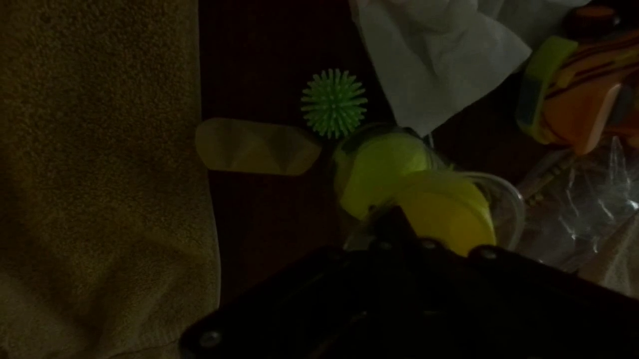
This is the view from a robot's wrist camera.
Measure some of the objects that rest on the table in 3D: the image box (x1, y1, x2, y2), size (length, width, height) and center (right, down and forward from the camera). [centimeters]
beige plastic piece: [195, 118, 321, 176], [7.4, 2.8, 1.7], [-3.7, -2.1, 22.7] cm

